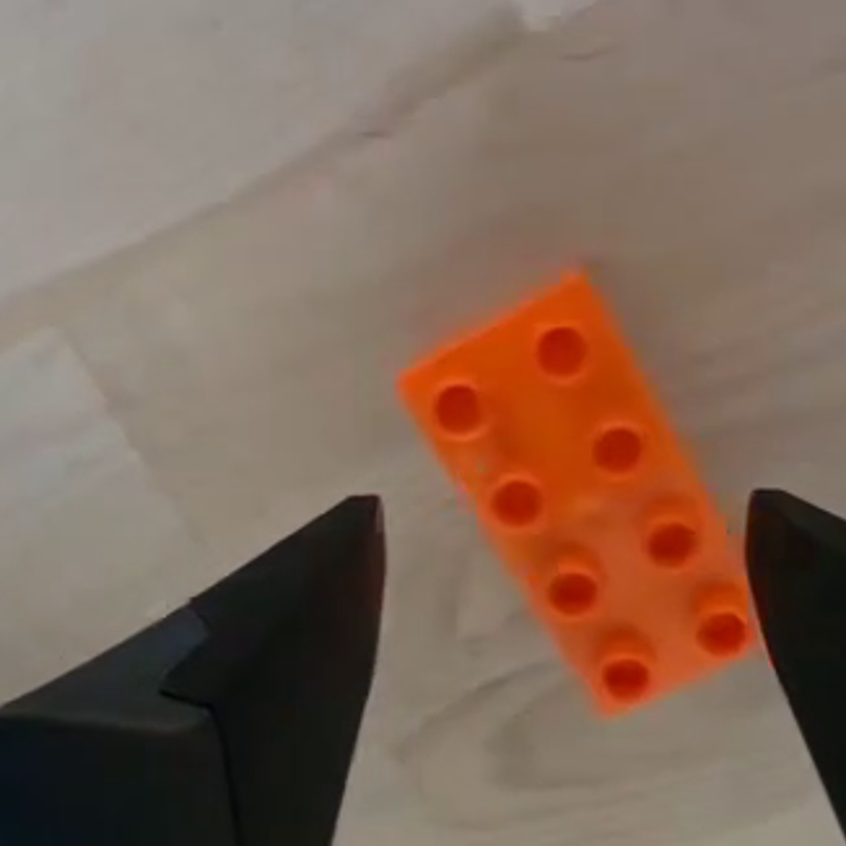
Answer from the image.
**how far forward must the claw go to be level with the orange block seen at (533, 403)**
1.3 centimetres.

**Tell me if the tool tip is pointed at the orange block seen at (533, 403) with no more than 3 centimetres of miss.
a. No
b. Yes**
b

